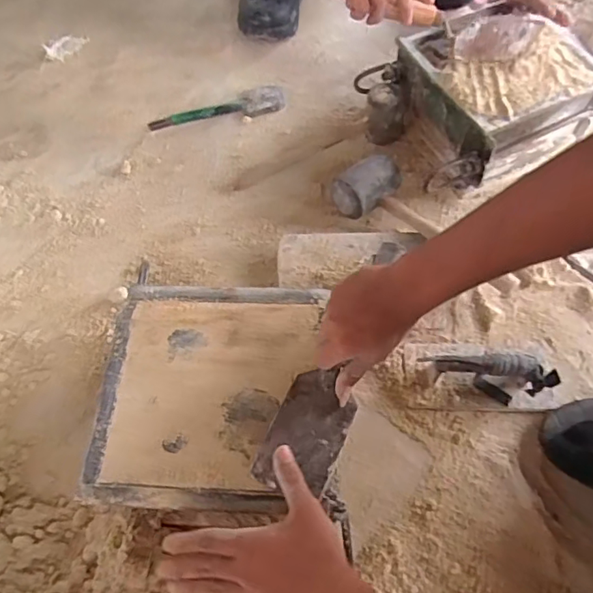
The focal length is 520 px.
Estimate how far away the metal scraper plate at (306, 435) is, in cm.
50.0
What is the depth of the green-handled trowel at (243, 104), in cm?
91.0
